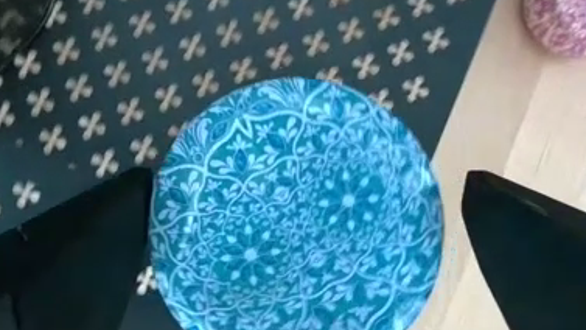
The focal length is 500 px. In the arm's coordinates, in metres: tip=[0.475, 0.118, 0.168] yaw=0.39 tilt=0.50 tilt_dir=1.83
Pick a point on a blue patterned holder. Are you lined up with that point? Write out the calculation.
Blue patterned holder: pixel (294, 226)
Spot straight below the gripper: (306, 190)
Error right in the picture ≈ -0.004 m
Error up in the picture ≈ -0.006 m
Picture right, in the arm's axes = (cos(yaw), sin(yaw)) = (cos(0.39), sin(0.39)) = (0.925, 0.380)
Picture up, in the arm's axes = (-sin(yaw), cos(yaw)) = (-0.380, 0.925)
Move = error right × picture right + error up × picture up = -0.004 × (0.925, 0.380) + (-0.006) × (-0.380, 0.925) = (-0.001, -0.007) m
Target = tip + move = (0.475, 0.118) + (-0.001, -0.007) = (0.474, 0.111) m
Length of the move = √((-0.001)² + (-0.007)²) = 0.007 m
Lined up (within 0.02 m)? 0.007 < 0.02, so yes
